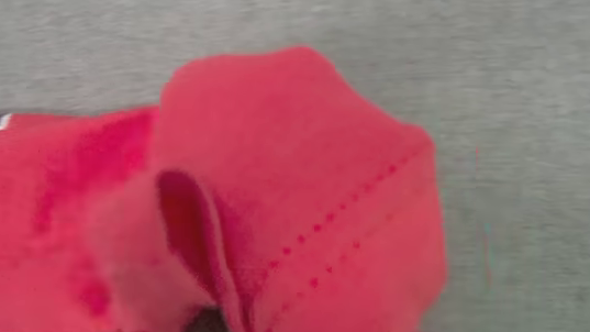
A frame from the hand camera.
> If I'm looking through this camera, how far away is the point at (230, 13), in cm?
The depth is 19.1 centimetres.
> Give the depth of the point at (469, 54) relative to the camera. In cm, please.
Somewhere near 17.6 centimetres.
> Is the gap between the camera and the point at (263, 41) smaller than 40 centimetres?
Yes.
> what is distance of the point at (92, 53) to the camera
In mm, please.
I'd estimate 199 millimetres.
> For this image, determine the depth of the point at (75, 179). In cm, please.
17.2 centimetres, roughly.
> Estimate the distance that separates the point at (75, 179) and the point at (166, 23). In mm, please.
Estimated: 66 millimetres.
